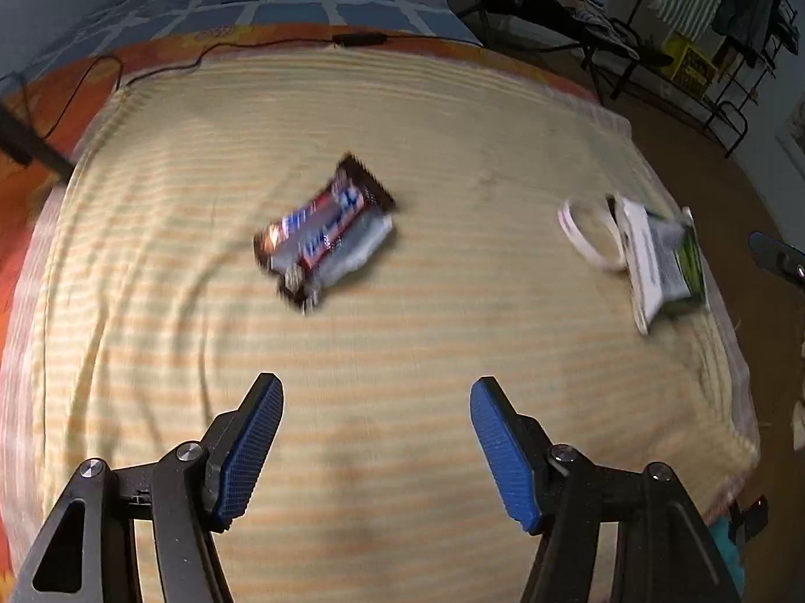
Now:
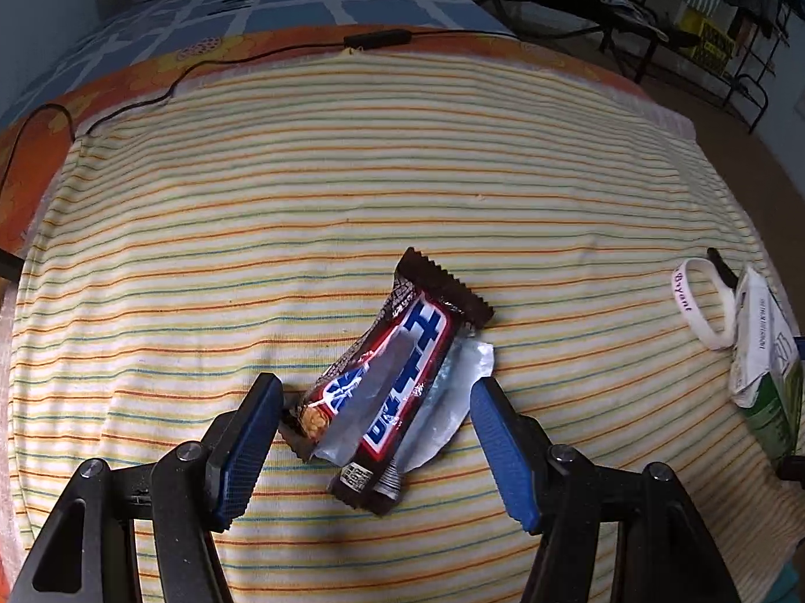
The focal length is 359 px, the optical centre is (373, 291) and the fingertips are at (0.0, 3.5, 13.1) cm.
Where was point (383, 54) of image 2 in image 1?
[359, 50]
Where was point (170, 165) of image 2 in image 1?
[197, 111]
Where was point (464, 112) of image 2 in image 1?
[409, 94]
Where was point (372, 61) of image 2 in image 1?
[350, 54]
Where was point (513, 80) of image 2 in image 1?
[457, 75]
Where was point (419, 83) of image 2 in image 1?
[381, 72]
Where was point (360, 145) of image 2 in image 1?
[331, 107]
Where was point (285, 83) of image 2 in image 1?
[283, 65]
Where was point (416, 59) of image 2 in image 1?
[384, 55]
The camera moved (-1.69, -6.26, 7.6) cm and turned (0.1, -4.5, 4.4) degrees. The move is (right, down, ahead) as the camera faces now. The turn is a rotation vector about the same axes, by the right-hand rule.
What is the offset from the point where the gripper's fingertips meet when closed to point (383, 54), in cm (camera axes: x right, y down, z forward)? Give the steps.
Match in image 1: (359, 50)
Lens distortion: too large to triangulate
Estimated depth ~ 22.1 cm
Right of the camera ~ 0.7 cm
Down from the camera ~ -17.3 cm
Offset = (right, down, depth) - fingertips = (0.7, -17.3, 22.1) - (0.0, 3.5, 13.1) = (0.7, -20.8, 9.0) cm
Would the fingertips close on that exact spot? no
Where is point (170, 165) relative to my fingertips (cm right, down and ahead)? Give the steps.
Match in image 1: (197, 111)
Lens distortion: too large to triangulate
Estimated depth ~ 17.0 cm
Right of the camera ~ -11.5 cm
Down from the camera ~ -7.1 cm
Offset = (right, down, depth) - fingertips = (-11.5, -7.1, 17.0) - (0.0, 3.5, 13.1) = (-11.5, -10.6, 3.9) cm
Would the fingertips close on that exact spot? no
